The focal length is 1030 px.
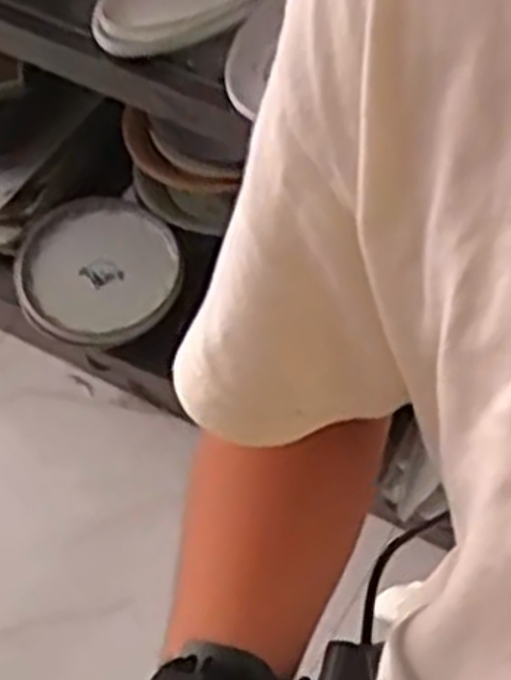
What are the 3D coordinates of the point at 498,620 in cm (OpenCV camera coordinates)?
(7.3, 8.4, 29.8)

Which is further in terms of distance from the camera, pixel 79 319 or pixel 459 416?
pixel 79 319

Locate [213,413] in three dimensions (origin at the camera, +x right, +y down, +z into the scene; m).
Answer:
(-0.015, 0.025, 0.358)

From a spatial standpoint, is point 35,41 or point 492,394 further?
point 35,41

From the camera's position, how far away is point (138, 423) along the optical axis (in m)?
1.59

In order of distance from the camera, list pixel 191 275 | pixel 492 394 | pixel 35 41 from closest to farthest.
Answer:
pixel 492 394 < pixel 35 41 < pixel 191 275

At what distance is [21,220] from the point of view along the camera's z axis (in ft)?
5.67

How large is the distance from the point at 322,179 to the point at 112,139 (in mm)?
1557

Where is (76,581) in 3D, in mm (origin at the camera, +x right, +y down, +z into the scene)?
(-261, 353, 1496)

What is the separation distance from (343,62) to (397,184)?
0.03 meters

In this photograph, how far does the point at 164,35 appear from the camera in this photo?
123.8 centimetres

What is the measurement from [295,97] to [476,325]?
76mm

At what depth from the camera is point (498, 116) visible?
234 millimetres

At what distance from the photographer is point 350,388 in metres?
0.36

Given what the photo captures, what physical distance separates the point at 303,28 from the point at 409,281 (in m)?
0.07

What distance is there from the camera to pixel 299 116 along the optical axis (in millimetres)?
278

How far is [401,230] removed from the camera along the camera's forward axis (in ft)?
0.89

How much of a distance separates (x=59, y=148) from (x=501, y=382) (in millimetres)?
1568

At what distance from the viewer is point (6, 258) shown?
174.6 centimetres

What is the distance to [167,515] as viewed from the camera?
5.041ft

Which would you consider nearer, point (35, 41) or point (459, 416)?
point (459, 416)

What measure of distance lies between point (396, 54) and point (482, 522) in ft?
0.41

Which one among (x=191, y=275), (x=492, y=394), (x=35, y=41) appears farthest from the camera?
(x=191, y=275)
